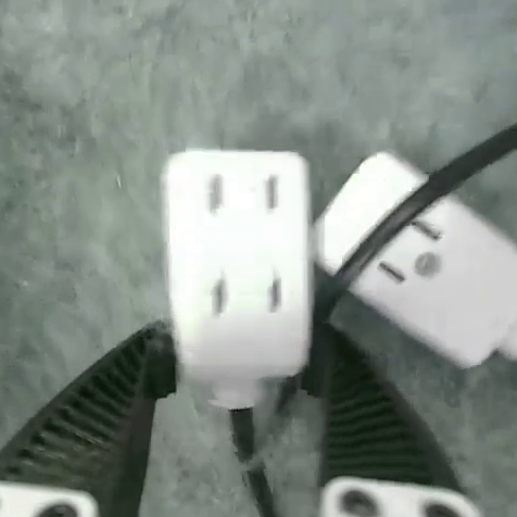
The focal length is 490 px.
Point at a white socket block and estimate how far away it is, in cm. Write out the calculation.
Pixel: (238, 261)
Edges: (233, 150), (245, 381)
Span in the image = sqrt((245 - 233)^2 + (381 - 150)^2) = 231 px
Physical span ≈ 5.3 cm
Distance from the camera = focal length * physical span / span in the image = 490 * 5.3 / 231 = 11.2 cm
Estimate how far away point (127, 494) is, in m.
0.09
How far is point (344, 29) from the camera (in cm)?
12.6
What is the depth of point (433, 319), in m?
0.11
